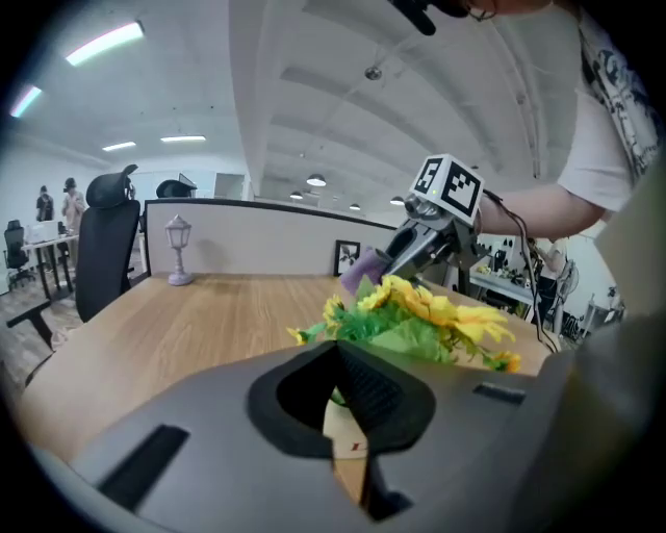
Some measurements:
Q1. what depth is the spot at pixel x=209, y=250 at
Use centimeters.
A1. About 44.1 cm.

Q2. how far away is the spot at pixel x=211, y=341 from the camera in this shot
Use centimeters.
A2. About 19.5 cm.

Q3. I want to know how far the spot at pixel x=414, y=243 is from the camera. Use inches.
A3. About 7.6 in.

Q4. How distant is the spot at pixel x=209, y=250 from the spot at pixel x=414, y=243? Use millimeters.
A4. About 576 mm.

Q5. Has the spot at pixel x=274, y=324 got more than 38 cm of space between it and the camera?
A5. No.

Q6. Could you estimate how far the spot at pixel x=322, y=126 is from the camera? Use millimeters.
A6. About 2622 mm.

